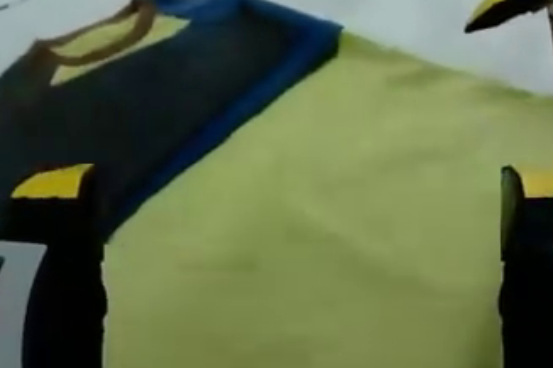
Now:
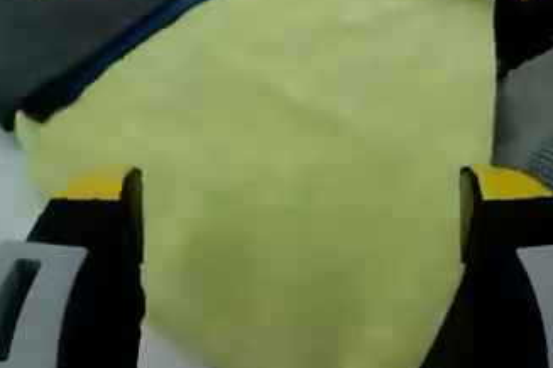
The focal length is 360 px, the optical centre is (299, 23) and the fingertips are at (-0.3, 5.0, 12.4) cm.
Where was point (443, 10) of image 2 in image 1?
[516, 122]
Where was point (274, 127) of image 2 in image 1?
[345, 290]
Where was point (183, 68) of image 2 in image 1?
[235, 211]
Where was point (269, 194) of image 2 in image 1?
[321, 354]
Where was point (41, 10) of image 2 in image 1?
[60, 106]
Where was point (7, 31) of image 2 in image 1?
[19, 131]
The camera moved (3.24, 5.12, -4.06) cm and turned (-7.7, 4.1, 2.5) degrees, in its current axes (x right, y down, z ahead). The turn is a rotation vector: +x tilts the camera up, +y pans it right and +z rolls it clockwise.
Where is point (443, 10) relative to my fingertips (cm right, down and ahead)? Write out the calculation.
Same point in image 1: (516, 122)
Lens distortion: too large to triangulate
Estimated depth: about 31.9 cm
Right of the camera: about 13.6 cm
Down from the camera: about -1.2 cm
From the fingertips = (right, down, depth) - fingertips = (13.6, -1.2, 31.9) - (-0.3, 5.0, 12.4) = (13.9, -6.2, 19.5) cm
Between the fingers? no
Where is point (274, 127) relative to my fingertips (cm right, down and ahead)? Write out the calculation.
Same point in image 1: (345, 290)
Lens distortion: too large to triangulate
Estimated depth: about 19.9 cm
Right of the camera: about -1.4 cm
Down from the camera: about 5.9 cm
From the fingertips = (right, down, depth) - fingertips = (-1.4, 5.9, 19.9) - (-0.3, 5.0, 12.4) = (-1.1, 0.9, 7.5) cm
Between the fingers? no
